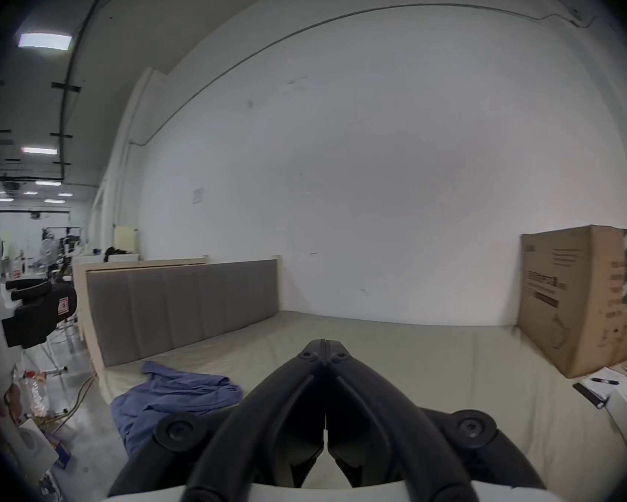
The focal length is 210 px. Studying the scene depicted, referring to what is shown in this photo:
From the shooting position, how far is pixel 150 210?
2.72 meters

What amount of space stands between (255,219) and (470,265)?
58.45 inches

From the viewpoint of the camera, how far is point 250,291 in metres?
1.17

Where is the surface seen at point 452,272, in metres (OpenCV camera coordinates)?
(0.742, 0.112, 0.963)

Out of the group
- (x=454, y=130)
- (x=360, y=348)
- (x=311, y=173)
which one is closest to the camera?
(x=360, y=348)

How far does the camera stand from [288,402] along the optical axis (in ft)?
0.20

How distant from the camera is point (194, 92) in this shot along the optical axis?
2249mm

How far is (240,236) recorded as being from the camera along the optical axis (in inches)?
65.44

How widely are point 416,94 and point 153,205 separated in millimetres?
3591

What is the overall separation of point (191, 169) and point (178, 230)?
0.74 m

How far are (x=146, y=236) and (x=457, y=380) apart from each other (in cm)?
402.3

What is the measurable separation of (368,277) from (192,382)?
1010mm

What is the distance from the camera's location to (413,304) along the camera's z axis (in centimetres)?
106.2

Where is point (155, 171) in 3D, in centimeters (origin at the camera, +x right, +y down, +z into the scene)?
(-262.3, -131.5, 270.2)

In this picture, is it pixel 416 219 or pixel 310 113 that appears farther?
pixel 310 113

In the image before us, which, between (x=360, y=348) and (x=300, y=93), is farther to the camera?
(x=300, y=93)

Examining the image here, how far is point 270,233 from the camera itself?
151.6 centimetres

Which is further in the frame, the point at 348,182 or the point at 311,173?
the point at 311,173

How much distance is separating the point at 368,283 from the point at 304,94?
1515 mm

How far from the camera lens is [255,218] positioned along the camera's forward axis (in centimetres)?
158.6

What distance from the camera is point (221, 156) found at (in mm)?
1813

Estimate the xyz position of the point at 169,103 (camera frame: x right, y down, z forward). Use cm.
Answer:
(-268.4, -270.3, 266.8)

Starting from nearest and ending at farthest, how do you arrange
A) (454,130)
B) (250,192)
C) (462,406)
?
(462,406) → (454,130) → (250,192)
